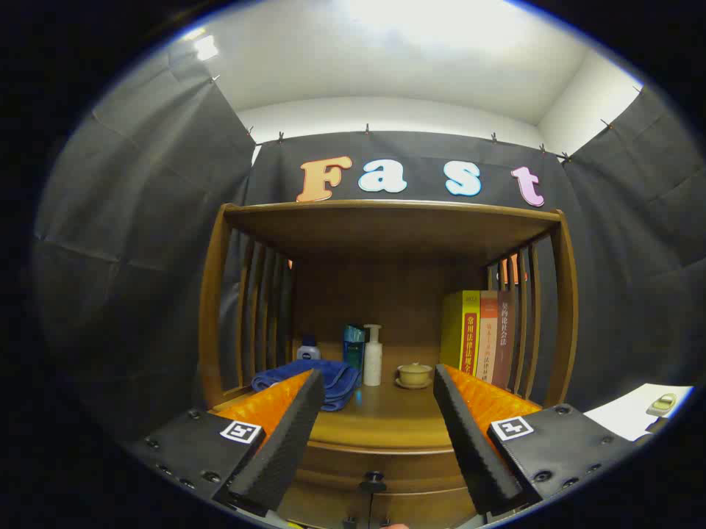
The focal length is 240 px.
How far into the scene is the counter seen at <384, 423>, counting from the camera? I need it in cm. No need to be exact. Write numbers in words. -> thirty-five centimetres
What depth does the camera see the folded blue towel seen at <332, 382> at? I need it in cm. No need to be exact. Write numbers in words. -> forty-five centimetres
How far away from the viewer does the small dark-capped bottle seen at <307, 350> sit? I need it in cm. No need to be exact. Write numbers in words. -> sixty-five centimetres
